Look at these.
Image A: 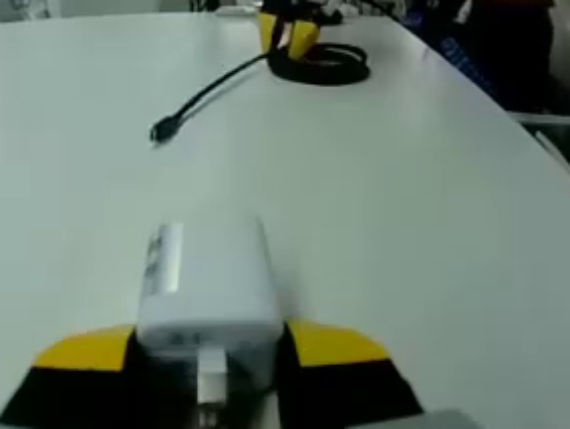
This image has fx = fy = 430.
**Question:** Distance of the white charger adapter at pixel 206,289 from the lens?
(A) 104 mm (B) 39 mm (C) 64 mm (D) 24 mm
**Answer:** (A) 104 mm

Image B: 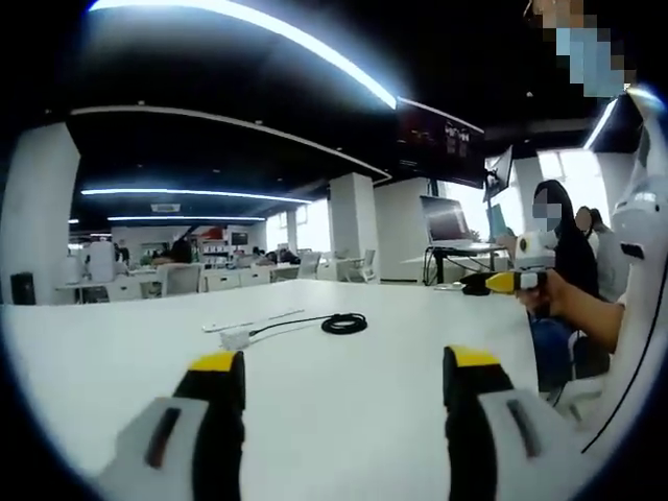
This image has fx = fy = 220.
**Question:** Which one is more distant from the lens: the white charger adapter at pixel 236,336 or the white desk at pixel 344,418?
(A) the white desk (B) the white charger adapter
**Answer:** (B) the white charger adapter

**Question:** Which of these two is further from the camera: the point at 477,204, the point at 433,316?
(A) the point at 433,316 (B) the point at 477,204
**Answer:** (B) the point at 477,204

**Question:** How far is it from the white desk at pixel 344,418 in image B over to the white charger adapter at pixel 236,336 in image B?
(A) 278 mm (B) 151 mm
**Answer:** (A) 278 mm

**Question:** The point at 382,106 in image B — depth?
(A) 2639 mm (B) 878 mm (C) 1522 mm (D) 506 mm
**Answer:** (A) 2639 mm

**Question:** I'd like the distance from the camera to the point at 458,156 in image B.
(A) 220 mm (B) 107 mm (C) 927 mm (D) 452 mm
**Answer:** (C) 927 mm

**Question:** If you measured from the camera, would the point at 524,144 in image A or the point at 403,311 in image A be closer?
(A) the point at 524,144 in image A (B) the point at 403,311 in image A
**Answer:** (B) the point at 403,311 in image A

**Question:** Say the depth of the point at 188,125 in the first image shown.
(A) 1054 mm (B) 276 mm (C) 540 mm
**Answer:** (B) 276 mm

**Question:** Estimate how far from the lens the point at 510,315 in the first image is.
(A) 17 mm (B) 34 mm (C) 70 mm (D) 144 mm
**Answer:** (D) 144 mm

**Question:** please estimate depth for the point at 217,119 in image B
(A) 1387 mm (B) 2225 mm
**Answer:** (B) 2225 mm

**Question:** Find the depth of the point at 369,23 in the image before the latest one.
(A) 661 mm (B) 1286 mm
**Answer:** (A) 661 mm

